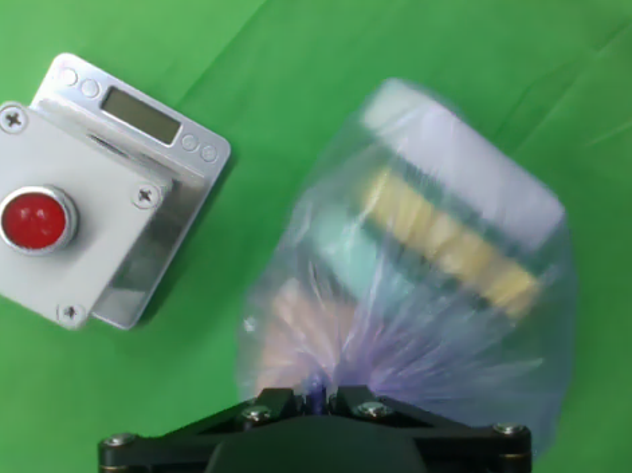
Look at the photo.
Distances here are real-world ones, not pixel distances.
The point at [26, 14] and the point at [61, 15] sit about 21 mm from each other.
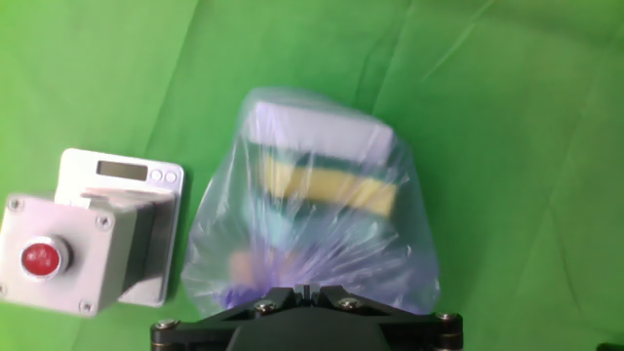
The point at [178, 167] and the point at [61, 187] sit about 103 mm from each other.
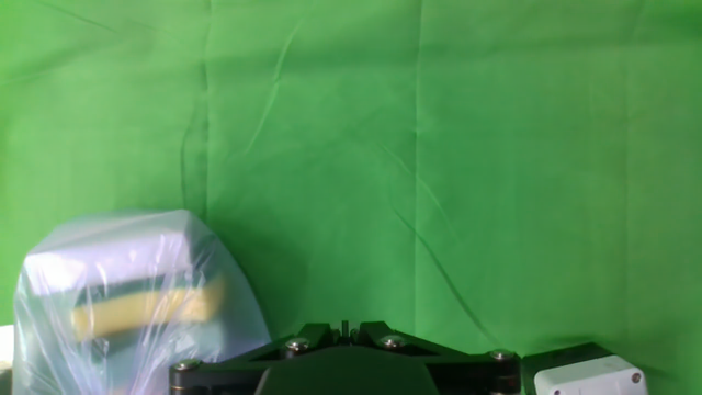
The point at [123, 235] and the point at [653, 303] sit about 426 mm from each other.
